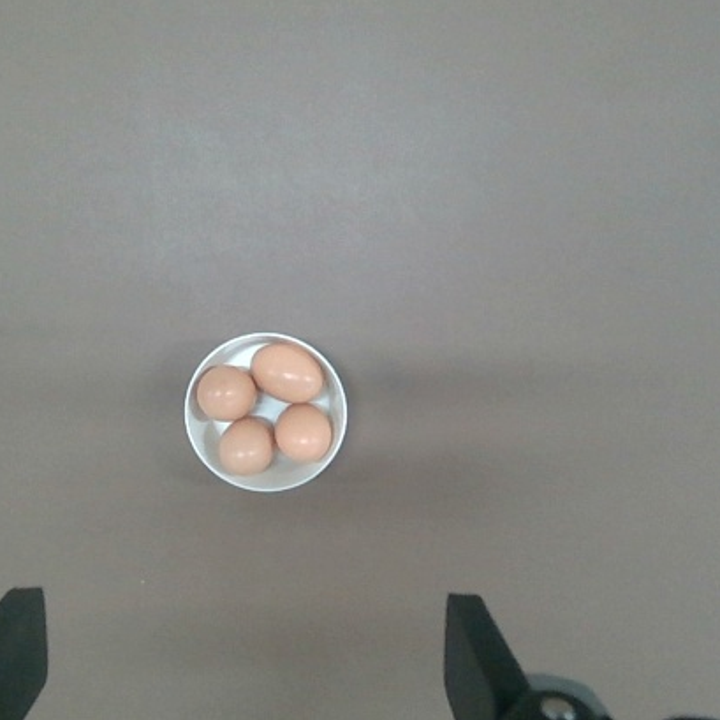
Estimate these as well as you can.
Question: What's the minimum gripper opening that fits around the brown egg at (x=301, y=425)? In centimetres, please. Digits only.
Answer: 4.2

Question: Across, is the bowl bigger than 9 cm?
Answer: Yes.

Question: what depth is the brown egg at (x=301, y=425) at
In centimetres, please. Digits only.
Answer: 50.2

